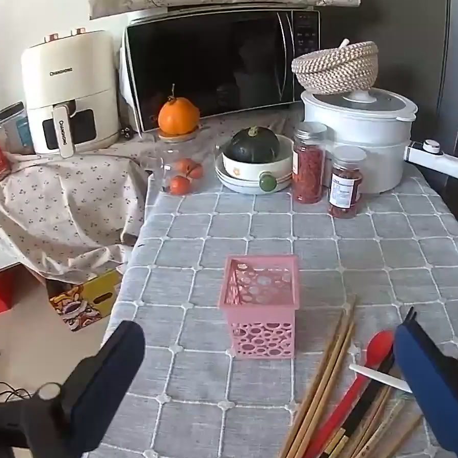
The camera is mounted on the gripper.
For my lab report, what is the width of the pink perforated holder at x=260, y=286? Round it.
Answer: about 7 centimetres
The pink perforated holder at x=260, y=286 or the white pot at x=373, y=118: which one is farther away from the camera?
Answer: the white pot
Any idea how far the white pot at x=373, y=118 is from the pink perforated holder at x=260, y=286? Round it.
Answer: about 34 centimetres
